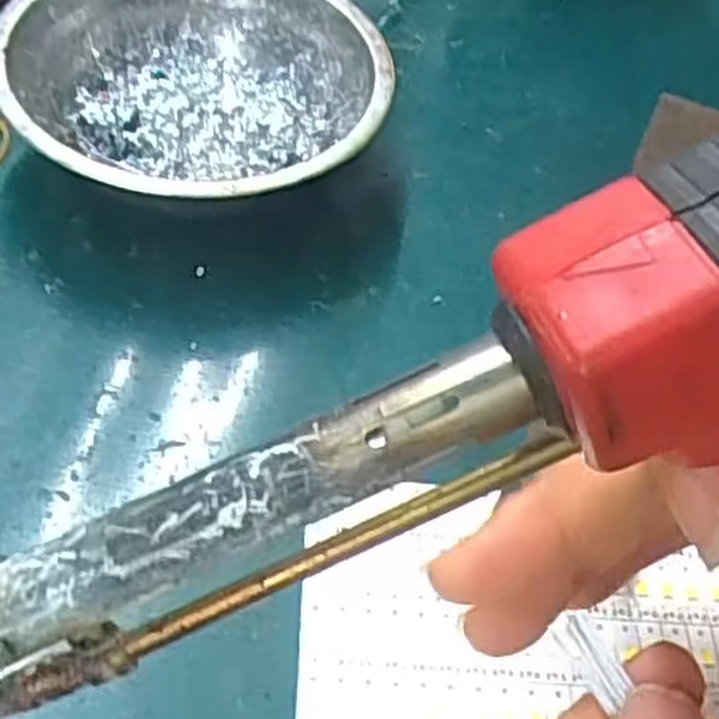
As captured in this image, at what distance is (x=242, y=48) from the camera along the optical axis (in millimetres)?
350

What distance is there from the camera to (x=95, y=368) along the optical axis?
26.8 centimetres

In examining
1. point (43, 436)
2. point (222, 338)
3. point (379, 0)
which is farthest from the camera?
point (379, 0)

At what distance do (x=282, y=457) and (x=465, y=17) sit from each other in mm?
328

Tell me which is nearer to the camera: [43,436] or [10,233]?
[43,436]

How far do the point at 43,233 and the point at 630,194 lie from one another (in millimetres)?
225

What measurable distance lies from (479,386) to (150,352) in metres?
0.170

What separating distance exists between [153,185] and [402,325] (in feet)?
0.285

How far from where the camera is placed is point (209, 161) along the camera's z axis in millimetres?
308

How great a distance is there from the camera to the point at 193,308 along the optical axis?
0.944ft

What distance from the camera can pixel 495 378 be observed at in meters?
0.122

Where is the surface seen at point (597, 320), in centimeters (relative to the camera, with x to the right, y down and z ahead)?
(2.8, -0.5, 11.1)

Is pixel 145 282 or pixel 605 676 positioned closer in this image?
pixel 605 676

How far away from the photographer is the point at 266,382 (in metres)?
0.272

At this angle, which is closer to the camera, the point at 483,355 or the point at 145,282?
the point at 483,355

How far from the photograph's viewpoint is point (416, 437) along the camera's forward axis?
4.76 inches

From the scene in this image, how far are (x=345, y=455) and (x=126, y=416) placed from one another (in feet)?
0.503

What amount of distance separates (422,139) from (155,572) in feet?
0.841

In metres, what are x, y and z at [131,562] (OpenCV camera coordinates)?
(-0.030, 0.026, 0.121)

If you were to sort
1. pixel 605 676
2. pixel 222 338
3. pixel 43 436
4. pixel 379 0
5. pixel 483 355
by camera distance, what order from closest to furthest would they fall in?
pixel 483 355 → pixel 605 676 → pixel 43 436 → pixel 222 338 → pixel 379 0

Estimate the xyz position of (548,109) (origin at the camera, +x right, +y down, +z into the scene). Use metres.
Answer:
(0.075, -0.099, 0.371)

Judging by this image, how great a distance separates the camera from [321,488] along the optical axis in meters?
0.121

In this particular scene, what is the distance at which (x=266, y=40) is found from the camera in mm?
349
